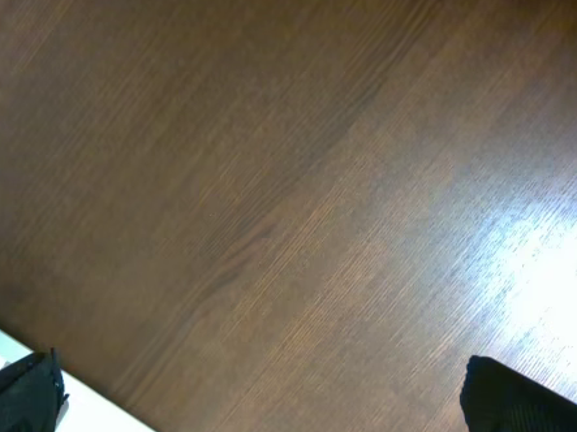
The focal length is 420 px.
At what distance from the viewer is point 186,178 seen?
0.378m

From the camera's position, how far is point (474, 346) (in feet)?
1.270

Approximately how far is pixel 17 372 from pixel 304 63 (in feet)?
1.161

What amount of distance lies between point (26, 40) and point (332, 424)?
45.1cm

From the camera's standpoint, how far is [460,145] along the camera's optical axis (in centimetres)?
38.6

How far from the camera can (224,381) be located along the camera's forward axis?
37.9 centimetres

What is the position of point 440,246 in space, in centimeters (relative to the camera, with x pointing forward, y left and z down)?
(38.6, -13.5, 2.7)

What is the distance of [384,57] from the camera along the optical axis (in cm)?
38.3

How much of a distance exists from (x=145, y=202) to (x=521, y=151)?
0.339 meters

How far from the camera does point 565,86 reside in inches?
15.29

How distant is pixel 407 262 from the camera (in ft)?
1.262

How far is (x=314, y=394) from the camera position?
0.382 metres

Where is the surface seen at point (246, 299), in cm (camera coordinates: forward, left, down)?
(38.0, 3.8, 7.6)

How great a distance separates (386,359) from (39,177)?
1.172ft

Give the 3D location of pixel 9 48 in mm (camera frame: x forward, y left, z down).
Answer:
(372, 258, -155)

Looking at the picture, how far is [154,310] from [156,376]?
6.1cm

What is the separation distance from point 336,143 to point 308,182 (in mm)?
43

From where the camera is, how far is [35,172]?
1.224 feet
